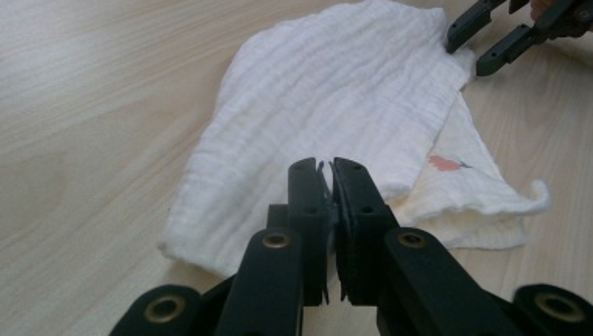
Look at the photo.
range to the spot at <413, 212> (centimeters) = 16.4
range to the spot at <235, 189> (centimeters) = 12.3
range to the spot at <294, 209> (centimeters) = 8.0
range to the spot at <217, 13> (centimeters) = 23.6
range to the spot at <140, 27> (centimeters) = 20.8
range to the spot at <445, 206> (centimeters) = 16.4
